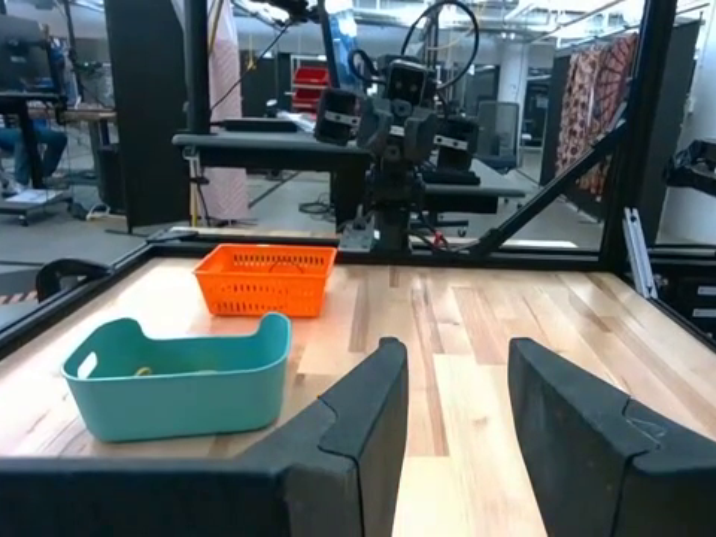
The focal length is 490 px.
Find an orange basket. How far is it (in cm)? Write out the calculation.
Location: (260, 278)
Opposite edges: (197, 279), (325, 282)
Apparent size = √((325 − 197)² + (282 − 279)²) = 128 px
Real size ≈ 14.0 cm
Depth = focal length × real size / apparent size = 490 × 14.0 / 128 = 53.6 cm
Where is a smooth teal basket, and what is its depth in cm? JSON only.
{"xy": [164, 388], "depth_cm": 32.4}
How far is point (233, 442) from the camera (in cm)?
35.5
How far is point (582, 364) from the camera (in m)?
0.497
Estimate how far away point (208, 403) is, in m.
0.332
